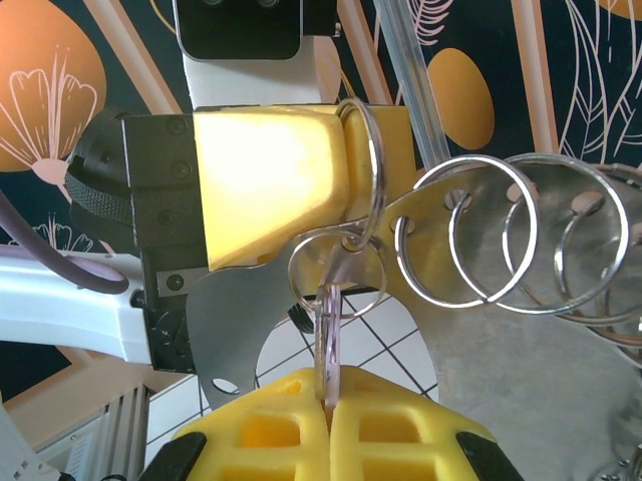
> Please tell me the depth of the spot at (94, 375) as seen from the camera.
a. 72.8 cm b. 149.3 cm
a. 72.8 cm
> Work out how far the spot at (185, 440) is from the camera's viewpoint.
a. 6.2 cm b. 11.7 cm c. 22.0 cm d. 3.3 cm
a. 6.2 cm
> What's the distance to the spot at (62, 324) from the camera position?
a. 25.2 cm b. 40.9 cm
a. 25.2 cm
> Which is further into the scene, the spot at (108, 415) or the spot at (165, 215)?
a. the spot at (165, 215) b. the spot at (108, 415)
b. the spot at (108, 415)
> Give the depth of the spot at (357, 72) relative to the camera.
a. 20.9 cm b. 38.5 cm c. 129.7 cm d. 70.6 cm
d. 70.6 cm
